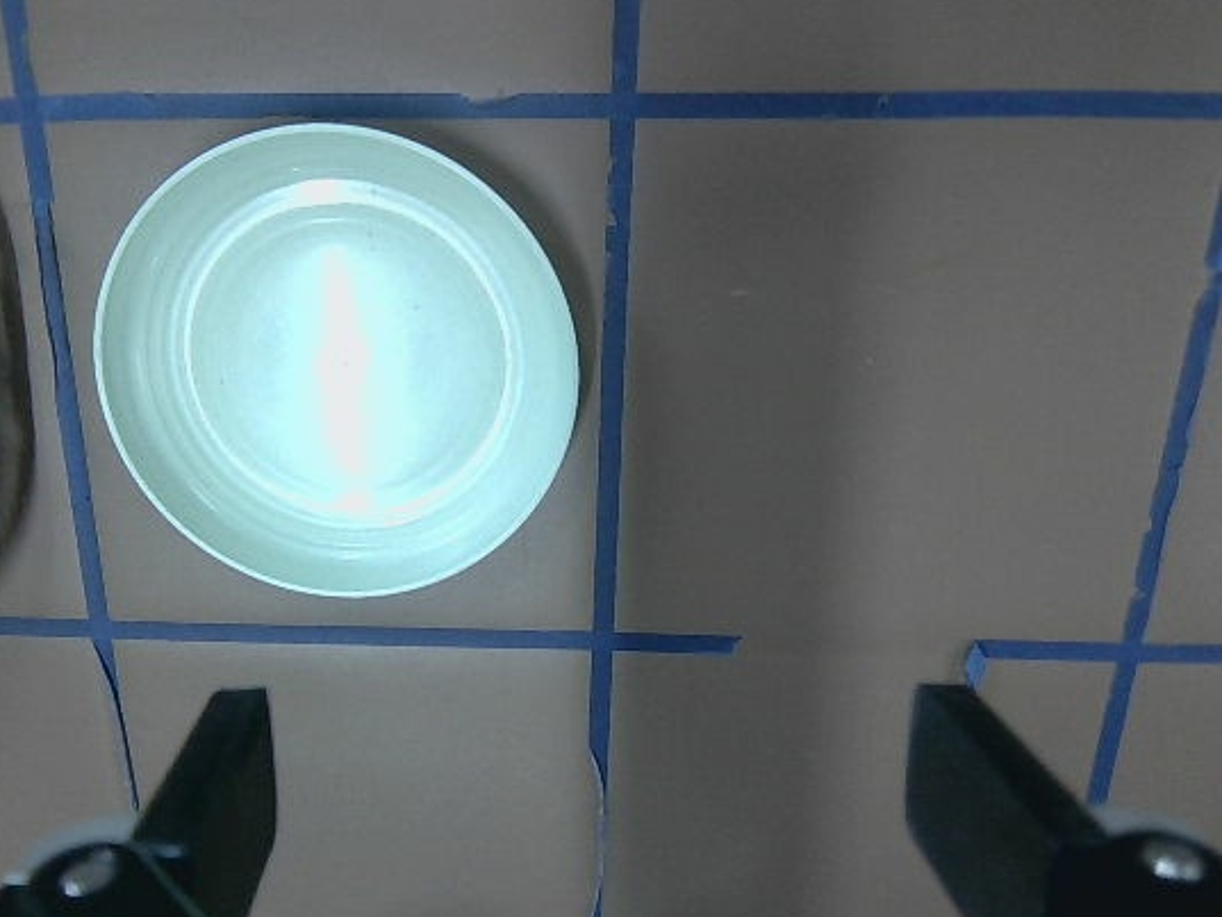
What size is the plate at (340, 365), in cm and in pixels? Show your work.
Physical size ≈ 19.6 cm
Edge pixels: (96, 360), (576, 360)
Size in pixels = 576 - 96 = 480 px
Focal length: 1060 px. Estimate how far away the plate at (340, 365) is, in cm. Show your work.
Depth = focal length * physical size / size in pixels = 1060 * 19.6 / 480 = 43.3 cm
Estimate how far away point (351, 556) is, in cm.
46.5
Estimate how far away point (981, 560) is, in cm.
46.9
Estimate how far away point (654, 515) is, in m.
0.47
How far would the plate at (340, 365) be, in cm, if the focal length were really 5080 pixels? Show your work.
Depth = focal length * physical size / size in pixels = 5080 * 19.6 / 480 = 207.4 cm
